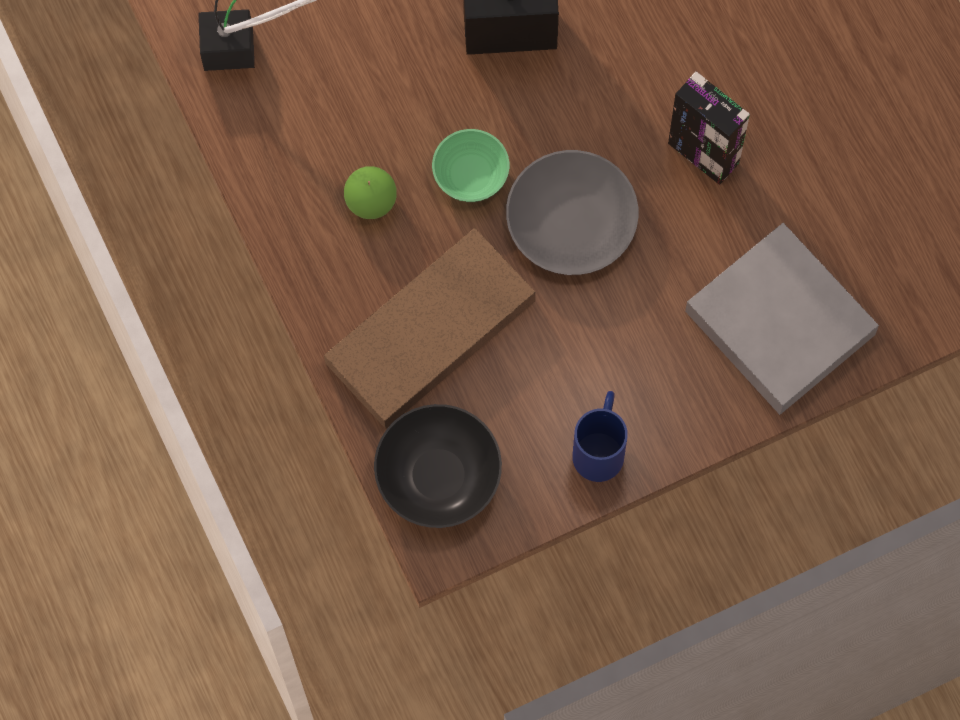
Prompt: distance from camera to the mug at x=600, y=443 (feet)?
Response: 12.7ft.

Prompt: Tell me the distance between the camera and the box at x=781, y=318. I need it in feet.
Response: 12.8ft.

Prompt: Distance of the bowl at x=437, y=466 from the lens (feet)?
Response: 12.7ft.

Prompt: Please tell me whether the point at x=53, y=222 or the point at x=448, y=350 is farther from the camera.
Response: The point at x=53, y=222.

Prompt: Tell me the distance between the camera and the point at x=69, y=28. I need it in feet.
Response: 16.2ft.

